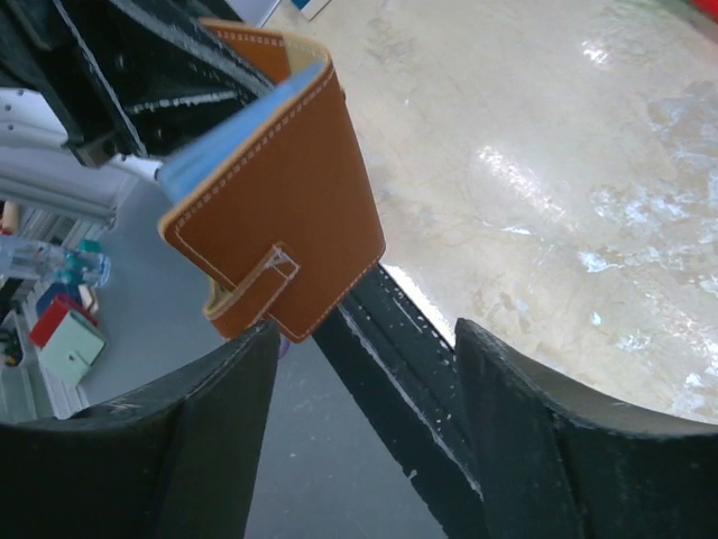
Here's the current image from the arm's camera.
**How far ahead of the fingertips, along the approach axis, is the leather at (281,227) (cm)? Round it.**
Roughly 3 centimetres.

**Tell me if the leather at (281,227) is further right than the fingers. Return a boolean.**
False

